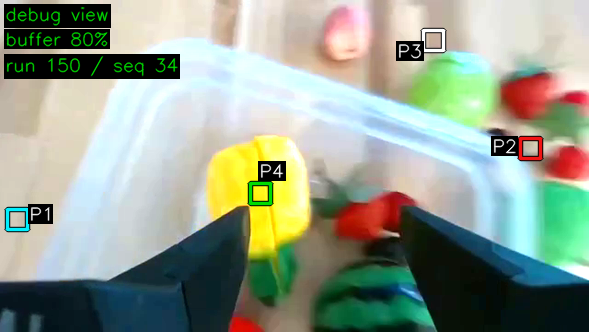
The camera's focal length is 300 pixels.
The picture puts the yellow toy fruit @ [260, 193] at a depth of 0.132 meters.
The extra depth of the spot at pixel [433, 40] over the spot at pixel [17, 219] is 0.079 meters.
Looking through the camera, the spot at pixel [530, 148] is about 0.224 meters away.
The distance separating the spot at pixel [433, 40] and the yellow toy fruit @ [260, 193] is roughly 0.184 meters.
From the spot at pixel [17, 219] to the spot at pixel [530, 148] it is 0.325 meters.
